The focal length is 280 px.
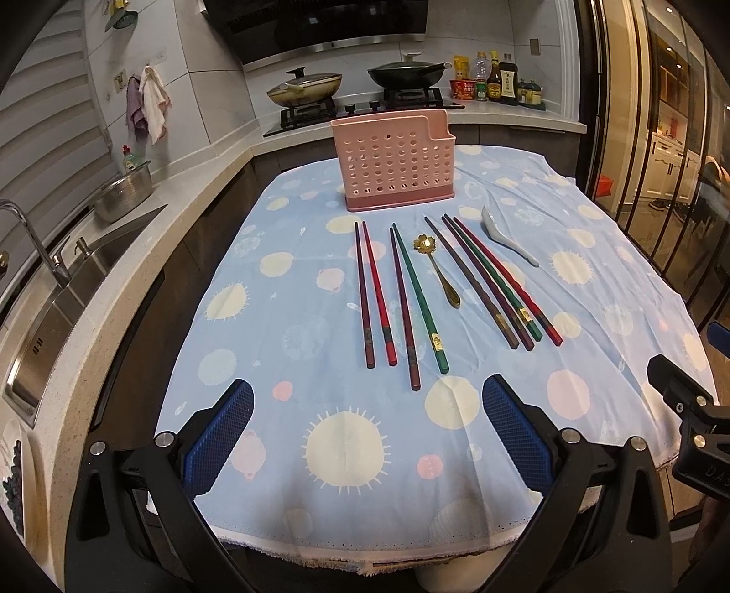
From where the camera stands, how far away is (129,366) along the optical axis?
286 mm

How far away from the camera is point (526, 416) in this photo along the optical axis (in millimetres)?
76

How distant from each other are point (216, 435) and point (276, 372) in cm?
17.7

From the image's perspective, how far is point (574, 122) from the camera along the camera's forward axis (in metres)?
0.736

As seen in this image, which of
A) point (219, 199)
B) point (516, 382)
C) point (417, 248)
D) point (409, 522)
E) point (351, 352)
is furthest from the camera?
point (219, 199)

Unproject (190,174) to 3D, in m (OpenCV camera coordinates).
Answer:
(-0.556, -0.386, 0.707)

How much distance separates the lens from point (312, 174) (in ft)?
1.936

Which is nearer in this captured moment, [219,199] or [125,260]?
[125,260]

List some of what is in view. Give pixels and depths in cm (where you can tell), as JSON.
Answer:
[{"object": "pink perforated utensil holder", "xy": [395, 167], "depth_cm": 38.9}, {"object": "gold spoon", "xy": [438, 272], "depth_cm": 31.2}, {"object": "sink", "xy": [59, 297]}, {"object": "white ceramic spoon", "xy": [507, 240], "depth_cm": 32.6}, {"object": "blue dotted cloth", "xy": [283, 319], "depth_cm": 29.3}, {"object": "metal bowl", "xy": [123, 194]}]

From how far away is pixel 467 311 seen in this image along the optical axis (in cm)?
26.7

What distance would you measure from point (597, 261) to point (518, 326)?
0.197 m

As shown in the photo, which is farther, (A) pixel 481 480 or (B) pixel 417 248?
(B) pixel 417 248

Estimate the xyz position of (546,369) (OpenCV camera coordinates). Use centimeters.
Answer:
(16.1, 6.5, 20.6)

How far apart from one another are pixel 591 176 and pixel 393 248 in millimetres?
1175

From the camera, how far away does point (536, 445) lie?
6.4 centimetres

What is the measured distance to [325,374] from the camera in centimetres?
24.0

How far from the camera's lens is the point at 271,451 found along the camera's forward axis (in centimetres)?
19.2

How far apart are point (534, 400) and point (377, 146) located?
37.0cm
